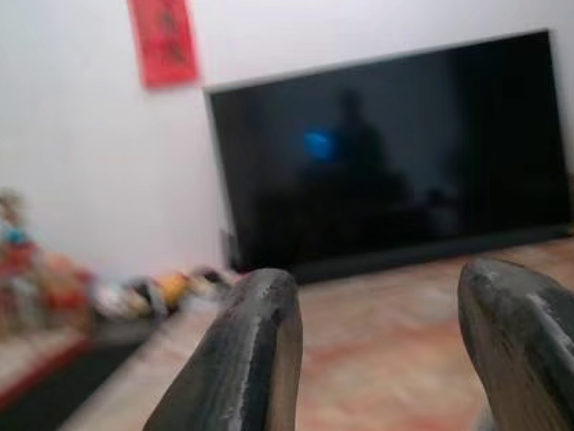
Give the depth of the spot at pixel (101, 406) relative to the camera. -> 24.5 inches
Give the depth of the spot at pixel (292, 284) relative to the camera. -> 3.8 inches
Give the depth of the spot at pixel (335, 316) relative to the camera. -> 32.7 inches
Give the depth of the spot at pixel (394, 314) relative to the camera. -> 30.9 inches
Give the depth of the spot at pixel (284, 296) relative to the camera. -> 3.5 inches
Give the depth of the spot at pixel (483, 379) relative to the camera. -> 3.5 inches
